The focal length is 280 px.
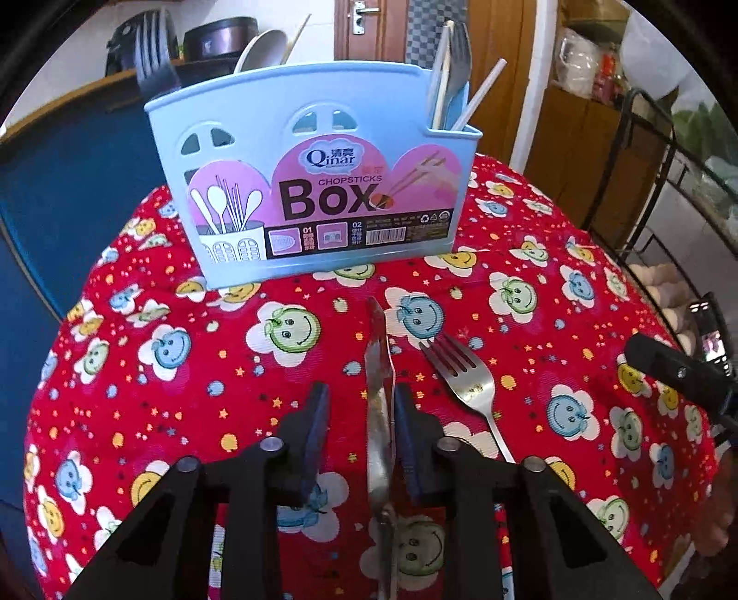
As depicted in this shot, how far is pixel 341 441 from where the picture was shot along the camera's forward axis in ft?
0.393

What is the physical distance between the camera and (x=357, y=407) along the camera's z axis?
0.130 meters

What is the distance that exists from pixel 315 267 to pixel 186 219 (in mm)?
90

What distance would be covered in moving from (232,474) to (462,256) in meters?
0.184

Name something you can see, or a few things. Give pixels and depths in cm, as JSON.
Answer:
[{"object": "table knife", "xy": [378, 369], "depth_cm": 14.0}, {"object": "steel fork", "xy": [466, 374], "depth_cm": 13.3}, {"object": "red smiley tablecloth", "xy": [184, 415], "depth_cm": 12.0}]

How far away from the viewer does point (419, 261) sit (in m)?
0.185

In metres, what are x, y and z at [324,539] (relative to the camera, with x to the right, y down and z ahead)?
(-0.016, 0.090, 0.089)

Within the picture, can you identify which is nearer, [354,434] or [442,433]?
[442,433]

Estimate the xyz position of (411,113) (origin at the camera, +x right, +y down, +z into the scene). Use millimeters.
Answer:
(24, -102, 116)

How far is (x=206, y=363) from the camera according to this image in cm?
13.5

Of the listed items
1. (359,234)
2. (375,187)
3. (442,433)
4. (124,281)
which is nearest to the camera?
(442,433)

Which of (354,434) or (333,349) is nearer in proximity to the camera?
(354,434)

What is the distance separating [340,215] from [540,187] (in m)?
1.171

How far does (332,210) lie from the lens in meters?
0.151

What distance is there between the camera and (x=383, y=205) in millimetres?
156

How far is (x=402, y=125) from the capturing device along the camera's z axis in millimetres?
120

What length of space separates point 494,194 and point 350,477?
335 mm

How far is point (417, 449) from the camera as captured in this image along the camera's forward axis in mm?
79
